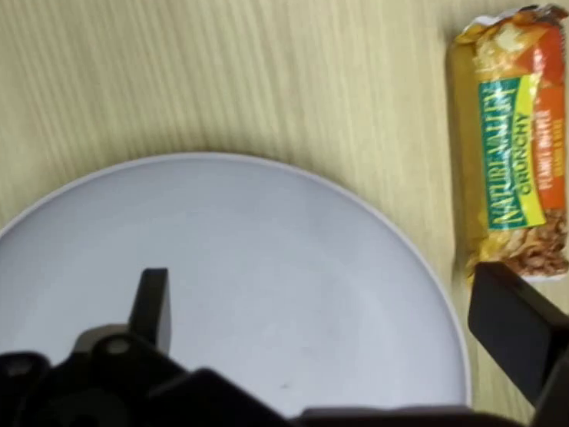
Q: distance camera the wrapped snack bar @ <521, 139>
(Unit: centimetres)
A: ~25.5 centimetres
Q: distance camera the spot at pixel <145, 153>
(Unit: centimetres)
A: ~25.3 centimetres
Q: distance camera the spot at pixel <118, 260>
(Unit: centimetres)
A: ~25.7 centimetres
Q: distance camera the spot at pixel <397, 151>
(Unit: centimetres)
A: ~27.5 centimetres
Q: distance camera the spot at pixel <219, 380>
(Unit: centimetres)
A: ~9.3 centimetres
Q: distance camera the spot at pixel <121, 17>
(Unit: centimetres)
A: ~23.9 centimetres
